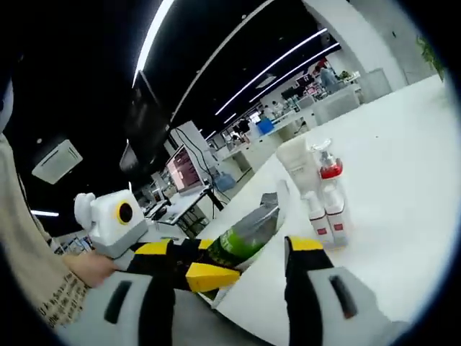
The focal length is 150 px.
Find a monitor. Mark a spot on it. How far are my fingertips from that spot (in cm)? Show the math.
Where the fingertips would meet: pixel (241, 234), depth ≈ 12.8 cm
Monitor: pixel (180, 166), depth ≈ 81.1 cm
Forward = object depth − fingertip depth = 81.1 − 12.8 = 68.3 cm
Right of the fingertips ≈ -28.1 cm
Down from the fingertips ≈ -9.3 cm
Total distance = √(forward² + right² + down²) = √(68.3² + (-28.1)² + (-9.3)²) = 74.4 cm
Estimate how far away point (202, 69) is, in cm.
259.2
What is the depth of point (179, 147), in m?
0.75
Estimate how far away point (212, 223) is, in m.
0.66
